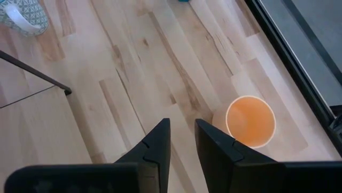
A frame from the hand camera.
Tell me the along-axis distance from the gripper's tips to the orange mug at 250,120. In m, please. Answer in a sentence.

Depth-wise, along the approach, the orange mug at 250,120 lies in front of the fingers by 0.211 m.

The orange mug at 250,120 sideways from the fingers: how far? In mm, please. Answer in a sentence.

Relative to the jaws, the side-to-side position of the orange mug at 250,120 is 148 mm right.

